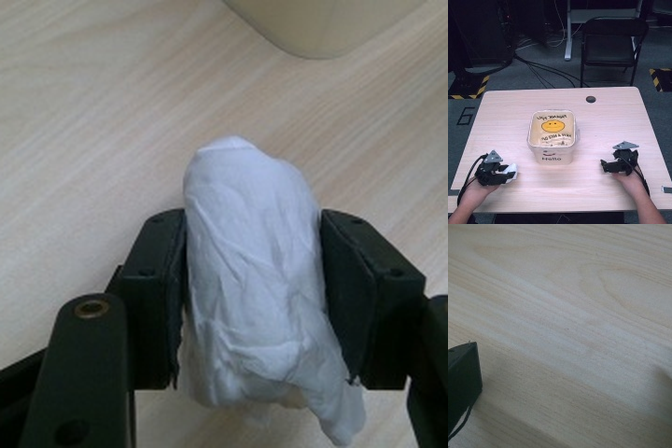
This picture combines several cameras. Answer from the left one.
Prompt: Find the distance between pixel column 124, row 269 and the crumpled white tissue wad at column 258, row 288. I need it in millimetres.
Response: Just about 29 millimetres.

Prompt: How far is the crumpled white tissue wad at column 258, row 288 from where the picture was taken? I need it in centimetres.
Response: Roughly 9 centimetres from the viewpoint.

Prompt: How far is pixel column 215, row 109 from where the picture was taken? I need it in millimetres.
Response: I'd say 164 millimetres.

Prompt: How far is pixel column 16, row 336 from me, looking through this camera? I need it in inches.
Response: Its depth is about 5 inches.

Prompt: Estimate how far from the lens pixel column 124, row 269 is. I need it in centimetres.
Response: Somewhere near 8 centimetres.

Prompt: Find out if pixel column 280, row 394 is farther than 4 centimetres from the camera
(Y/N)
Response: Y.

